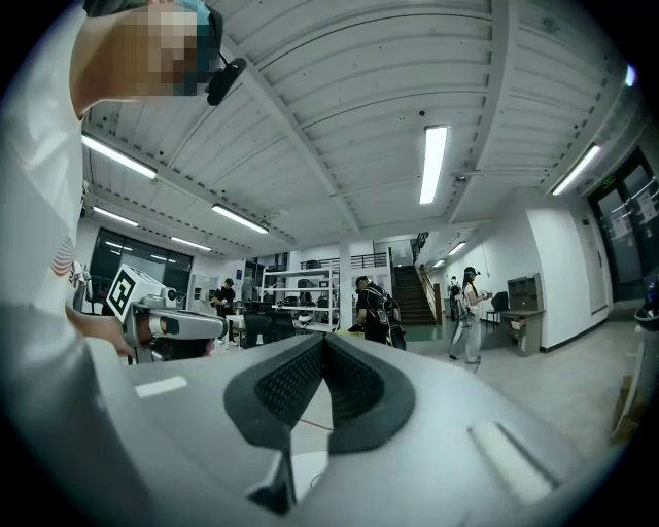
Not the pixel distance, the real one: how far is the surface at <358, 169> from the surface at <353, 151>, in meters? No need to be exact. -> Approx. 0.31 meters.
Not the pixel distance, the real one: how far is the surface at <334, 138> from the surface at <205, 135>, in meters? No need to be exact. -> Approx. 1.57 meters.
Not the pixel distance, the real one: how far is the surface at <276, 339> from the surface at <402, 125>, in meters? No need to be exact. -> Approx. 3.66 meters.
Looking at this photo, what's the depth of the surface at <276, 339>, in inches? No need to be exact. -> Approx. 102 inches.
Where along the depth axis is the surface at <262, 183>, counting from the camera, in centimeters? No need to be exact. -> Approx. 224 centimeters.
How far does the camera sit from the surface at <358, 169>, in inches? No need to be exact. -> Approx. 79 inches.
